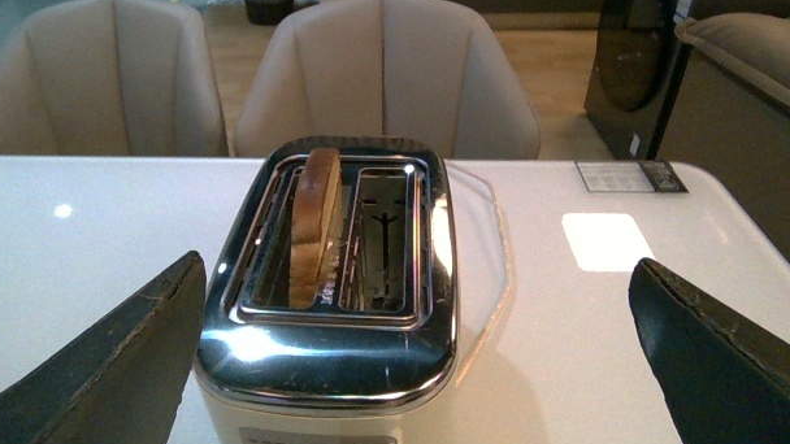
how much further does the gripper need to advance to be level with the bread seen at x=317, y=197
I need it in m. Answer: 0.201 metres.
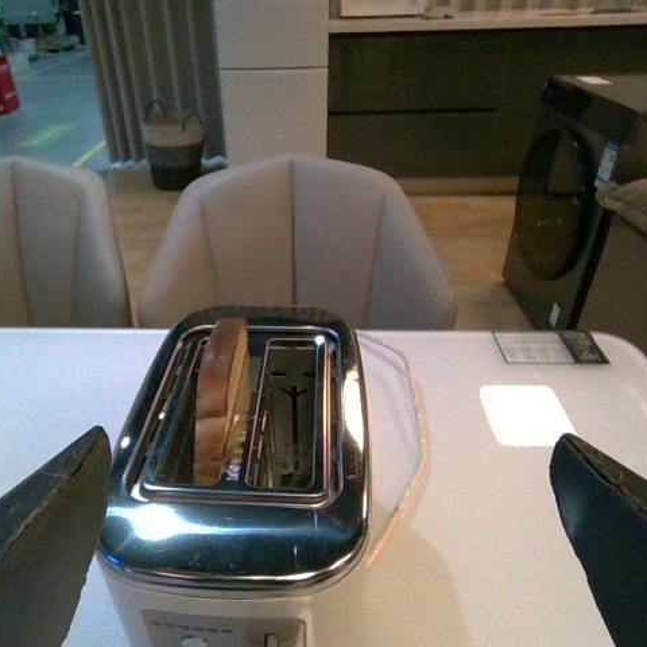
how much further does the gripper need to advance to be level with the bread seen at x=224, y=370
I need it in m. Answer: 0.197 metres.
